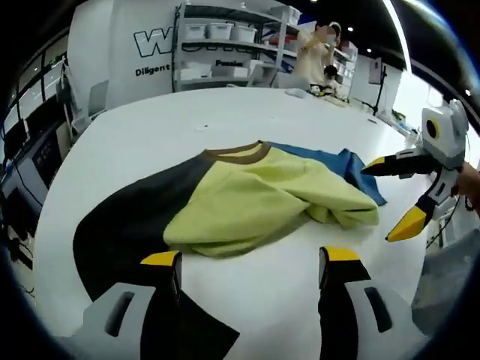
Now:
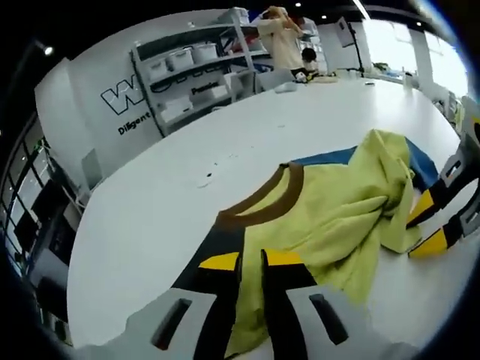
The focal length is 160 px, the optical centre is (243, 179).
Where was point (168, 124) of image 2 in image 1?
[183, 82]
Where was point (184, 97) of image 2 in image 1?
[207, 65]
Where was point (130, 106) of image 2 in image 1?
[155, 53]
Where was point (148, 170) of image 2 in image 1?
[158, 111]
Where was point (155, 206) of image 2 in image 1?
[159, 134]
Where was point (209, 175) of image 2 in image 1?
[206, 126]
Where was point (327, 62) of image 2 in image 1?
[350, 89]
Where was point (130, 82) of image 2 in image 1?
[166, 32]
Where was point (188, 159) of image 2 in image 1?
[194, 113]
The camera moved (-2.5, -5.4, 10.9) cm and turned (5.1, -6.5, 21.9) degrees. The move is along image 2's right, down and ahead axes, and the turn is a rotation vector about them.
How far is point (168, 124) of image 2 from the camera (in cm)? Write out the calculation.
In image 1: (183, 82)
Lens distortion: too large to triangulate
Depth ≈ 160.1 cm
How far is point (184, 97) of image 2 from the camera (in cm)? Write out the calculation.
In image 1: (207, 65)
Lens distortion: too large to triangulate
Depth ≈ 184.5 cm
